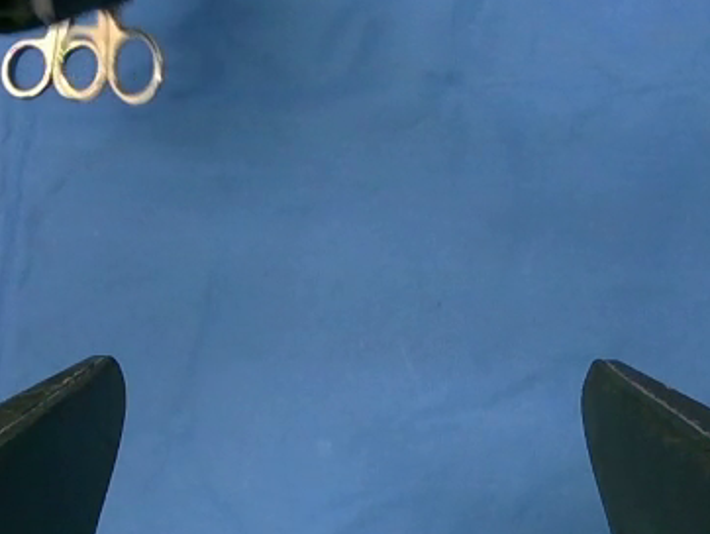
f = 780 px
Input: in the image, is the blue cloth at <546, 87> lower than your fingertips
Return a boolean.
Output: False.
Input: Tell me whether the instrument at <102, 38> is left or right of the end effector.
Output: Left.
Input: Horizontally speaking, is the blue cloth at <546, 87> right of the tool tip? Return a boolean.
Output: True
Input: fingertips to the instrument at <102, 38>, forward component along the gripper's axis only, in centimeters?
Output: Around 22.2 centimeters.
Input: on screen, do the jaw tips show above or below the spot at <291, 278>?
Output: Below.
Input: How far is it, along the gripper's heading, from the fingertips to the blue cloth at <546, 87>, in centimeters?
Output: Around 16.6 centimeters.
